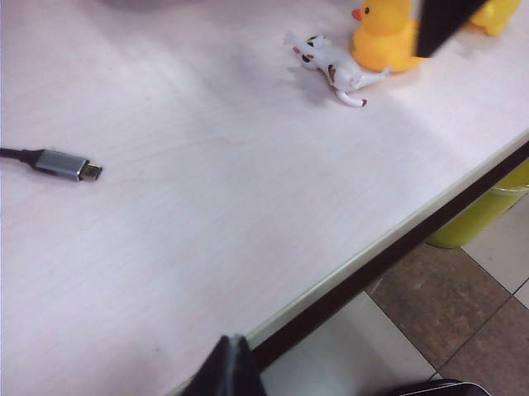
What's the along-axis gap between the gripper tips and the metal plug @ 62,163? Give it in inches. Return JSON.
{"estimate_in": 3.7}
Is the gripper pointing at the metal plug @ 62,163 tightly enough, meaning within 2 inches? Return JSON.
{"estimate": false}
